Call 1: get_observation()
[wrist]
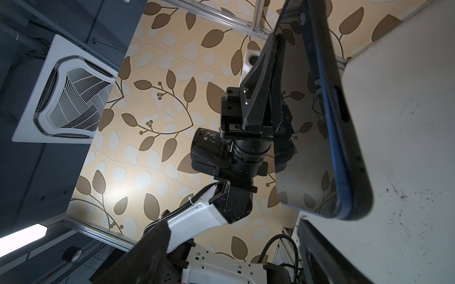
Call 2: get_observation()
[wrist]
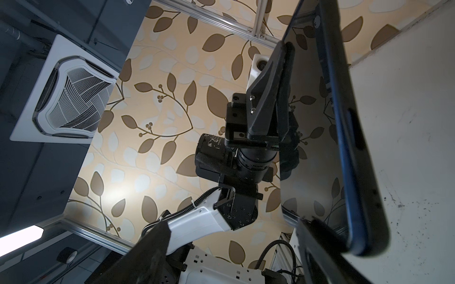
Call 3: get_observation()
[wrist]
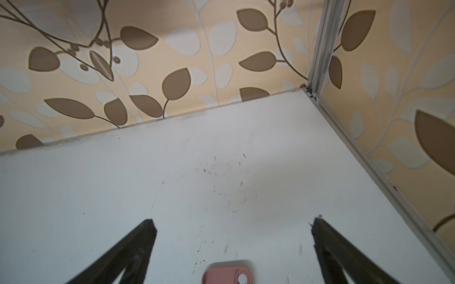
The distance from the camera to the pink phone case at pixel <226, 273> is 24 centimeters.
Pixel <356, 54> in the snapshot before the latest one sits 63 centimeters from the camera.
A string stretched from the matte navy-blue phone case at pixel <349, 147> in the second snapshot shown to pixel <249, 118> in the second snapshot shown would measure 12 centimeters.
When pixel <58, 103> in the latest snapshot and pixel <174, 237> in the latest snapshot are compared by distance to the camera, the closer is pixel <174, 237> in the latest snapshot.
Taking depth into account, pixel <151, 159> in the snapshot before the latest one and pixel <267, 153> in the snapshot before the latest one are 66 centimeters apart.
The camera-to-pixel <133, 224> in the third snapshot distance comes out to 31 centimeters.
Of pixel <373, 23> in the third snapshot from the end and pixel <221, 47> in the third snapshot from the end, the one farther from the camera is pixel <221, 47> in the third snapshot from the end.
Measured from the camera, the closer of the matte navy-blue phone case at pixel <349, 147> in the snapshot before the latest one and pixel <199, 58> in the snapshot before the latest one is the matte navy-blue phone case at pixel <349, 147> in the snapshot before the latest one.
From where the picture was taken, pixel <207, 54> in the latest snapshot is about 44 centimeters away.
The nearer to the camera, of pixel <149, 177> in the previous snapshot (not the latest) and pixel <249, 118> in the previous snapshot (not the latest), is pixel <249, 118> in the previous snapshot (not the latest).
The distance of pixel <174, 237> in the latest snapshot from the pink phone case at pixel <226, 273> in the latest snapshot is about 11 centimeters.
